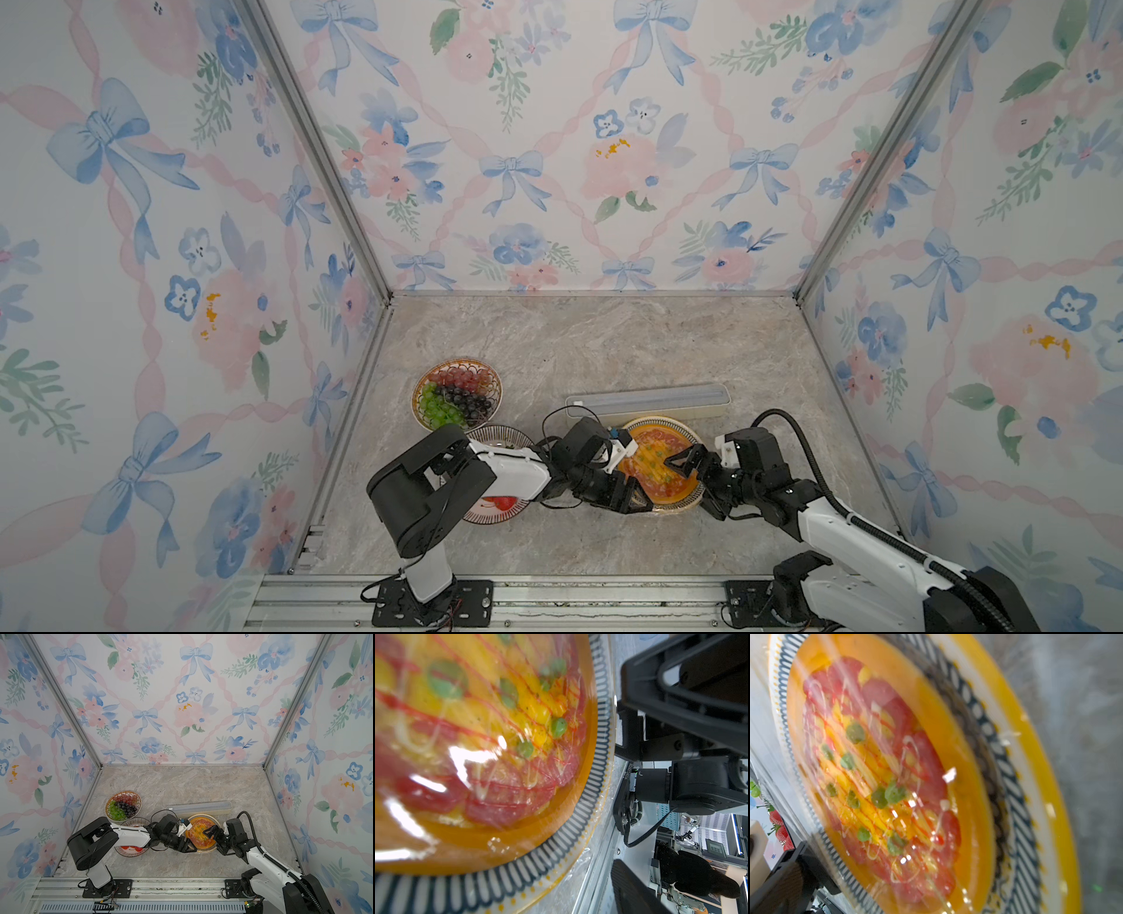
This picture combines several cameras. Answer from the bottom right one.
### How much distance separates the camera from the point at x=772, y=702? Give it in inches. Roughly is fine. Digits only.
5

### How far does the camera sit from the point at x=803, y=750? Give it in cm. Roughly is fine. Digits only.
14

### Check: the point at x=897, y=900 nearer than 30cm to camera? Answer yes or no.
Yes

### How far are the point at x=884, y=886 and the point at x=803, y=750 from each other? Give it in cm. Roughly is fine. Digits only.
12

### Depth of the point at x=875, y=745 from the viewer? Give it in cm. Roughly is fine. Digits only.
9

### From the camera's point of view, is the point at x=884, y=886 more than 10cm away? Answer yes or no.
Yes

